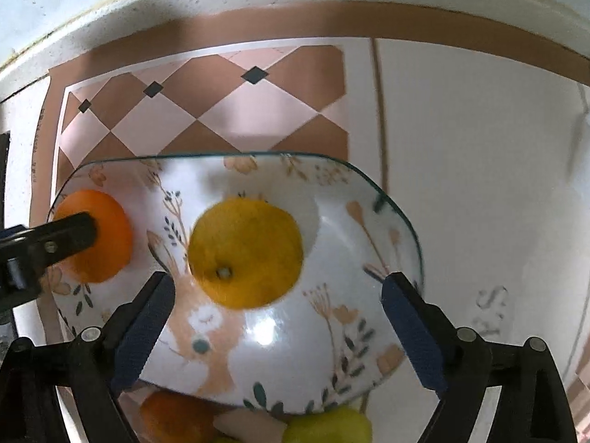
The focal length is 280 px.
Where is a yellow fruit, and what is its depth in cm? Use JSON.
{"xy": [244, 251], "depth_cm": 11.3}
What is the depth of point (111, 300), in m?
0.186
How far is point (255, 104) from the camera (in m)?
0.180
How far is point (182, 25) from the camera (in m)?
0.192
